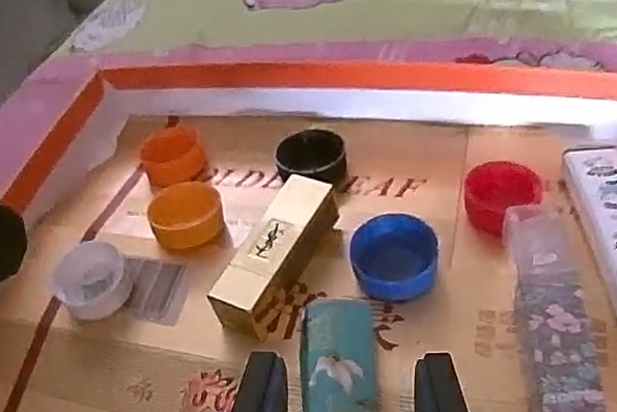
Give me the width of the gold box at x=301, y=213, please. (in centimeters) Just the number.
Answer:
2.2
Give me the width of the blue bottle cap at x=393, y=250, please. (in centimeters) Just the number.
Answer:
3.0
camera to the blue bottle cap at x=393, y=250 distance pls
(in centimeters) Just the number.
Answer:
22.6
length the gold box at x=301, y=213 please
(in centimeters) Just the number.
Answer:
6.2
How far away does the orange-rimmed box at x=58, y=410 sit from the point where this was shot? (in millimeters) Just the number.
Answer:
200
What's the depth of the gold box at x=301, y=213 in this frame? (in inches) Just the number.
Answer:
8.9
